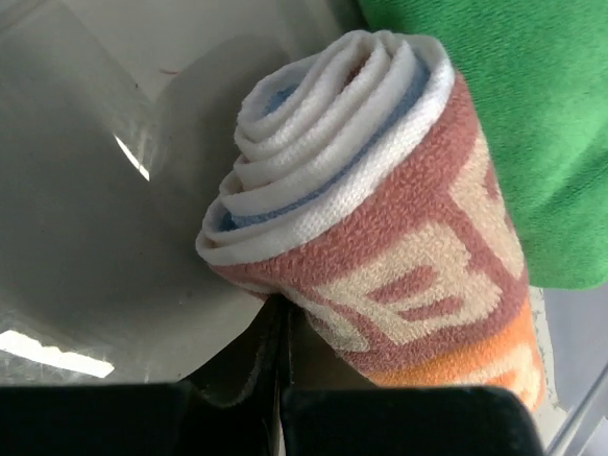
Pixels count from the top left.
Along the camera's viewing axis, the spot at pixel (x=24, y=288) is 111 millimeters out.
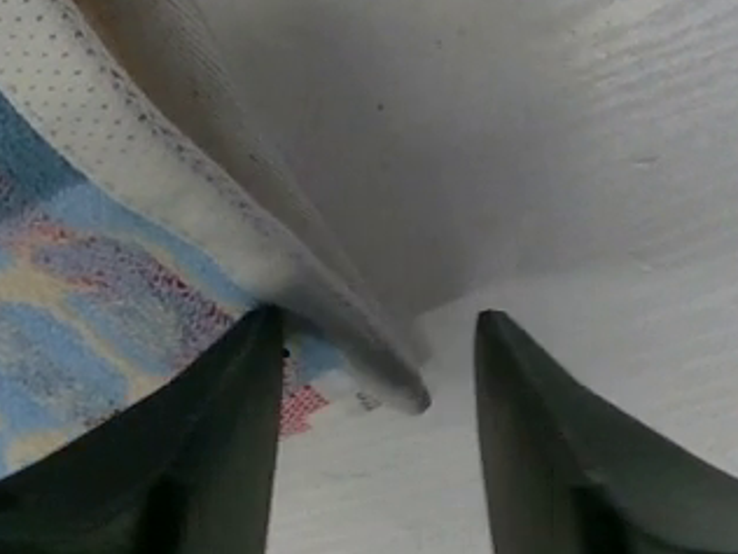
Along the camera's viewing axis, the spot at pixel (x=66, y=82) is 112 millimeters out.
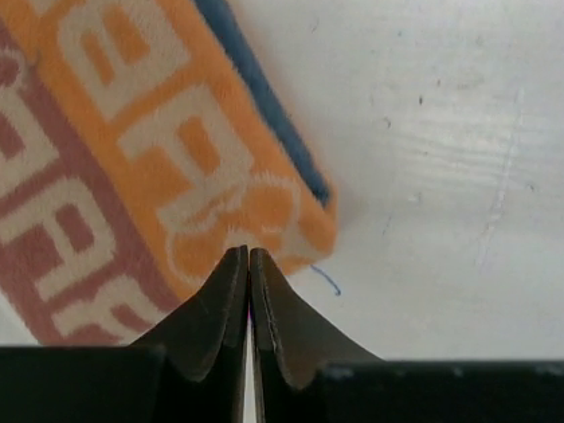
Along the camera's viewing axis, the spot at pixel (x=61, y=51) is 164 millimeters out.
